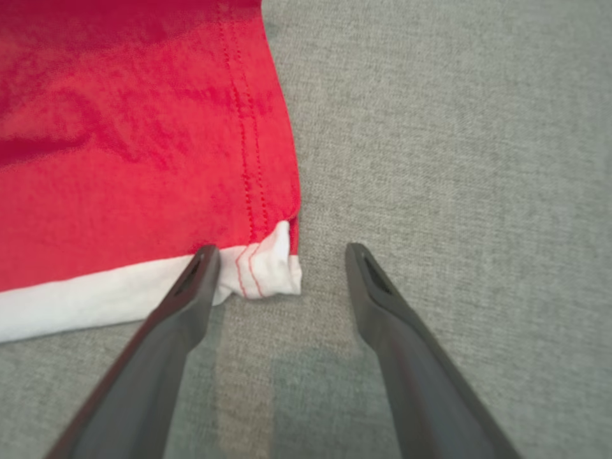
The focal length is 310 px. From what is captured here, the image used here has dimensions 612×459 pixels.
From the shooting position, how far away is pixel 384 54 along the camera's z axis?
13.6cm

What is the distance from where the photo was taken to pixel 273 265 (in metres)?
0.10

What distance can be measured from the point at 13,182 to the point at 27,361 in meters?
0.07

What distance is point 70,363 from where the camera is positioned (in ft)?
0.29

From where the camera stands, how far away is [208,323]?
0.10 meters

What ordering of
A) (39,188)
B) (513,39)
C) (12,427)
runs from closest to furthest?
(12,427) → (39,188) → (513,39)

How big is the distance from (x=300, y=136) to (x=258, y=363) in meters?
0.08

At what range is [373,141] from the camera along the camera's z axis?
0.12 meters

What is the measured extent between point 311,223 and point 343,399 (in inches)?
2.12

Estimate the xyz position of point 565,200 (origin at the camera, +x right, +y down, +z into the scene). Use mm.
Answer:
(89, -10, 116)

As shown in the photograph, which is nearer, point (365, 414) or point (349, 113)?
point (365, 414)

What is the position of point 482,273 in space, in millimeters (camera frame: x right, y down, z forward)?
(55, 14, 105)

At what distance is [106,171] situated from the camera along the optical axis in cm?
10.6

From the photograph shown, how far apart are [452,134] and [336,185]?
0.162ft

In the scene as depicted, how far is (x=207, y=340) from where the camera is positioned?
0.09m

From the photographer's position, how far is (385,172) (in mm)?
115

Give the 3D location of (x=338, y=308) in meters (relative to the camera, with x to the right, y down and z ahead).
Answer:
(0.010, 0.024, 0.098)

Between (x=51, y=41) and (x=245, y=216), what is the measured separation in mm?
101

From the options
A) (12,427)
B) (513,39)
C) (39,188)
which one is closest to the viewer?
(12,427)

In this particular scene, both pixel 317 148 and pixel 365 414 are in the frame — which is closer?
pixel 365 414

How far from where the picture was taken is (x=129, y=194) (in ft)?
0.34
